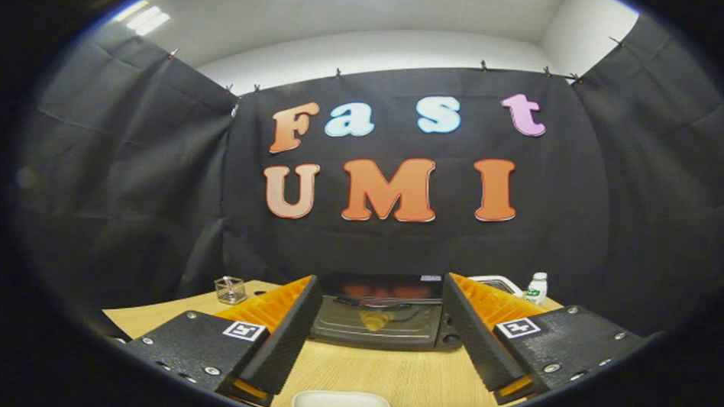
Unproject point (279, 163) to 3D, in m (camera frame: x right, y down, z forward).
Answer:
(-0.412, -0.222, 1.190)

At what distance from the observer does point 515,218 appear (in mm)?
876

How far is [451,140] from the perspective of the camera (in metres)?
0.974

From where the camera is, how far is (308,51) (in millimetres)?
1657

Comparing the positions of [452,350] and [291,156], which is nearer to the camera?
[452,350]

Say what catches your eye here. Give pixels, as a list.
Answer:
- pale wooden worktop (376, 381)
- black toaster oven (380, 312)

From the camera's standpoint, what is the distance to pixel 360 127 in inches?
42.95

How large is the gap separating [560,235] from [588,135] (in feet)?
1.930

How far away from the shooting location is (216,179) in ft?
4.078

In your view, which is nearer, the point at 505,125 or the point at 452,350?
the point at 452,350

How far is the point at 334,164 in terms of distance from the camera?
110.8 centimetres

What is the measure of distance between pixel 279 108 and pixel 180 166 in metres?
0.646

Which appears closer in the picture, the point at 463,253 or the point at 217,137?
the point at 463,253

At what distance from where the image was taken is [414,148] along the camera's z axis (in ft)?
3.330

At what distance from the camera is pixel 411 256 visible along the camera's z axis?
3.222ft

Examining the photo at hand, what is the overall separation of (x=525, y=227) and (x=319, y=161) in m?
0.959

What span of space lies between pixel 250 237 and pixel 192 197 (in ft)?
1.314

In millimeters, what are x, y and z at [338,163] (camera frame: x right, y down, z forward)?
(-106, -206, 1102)
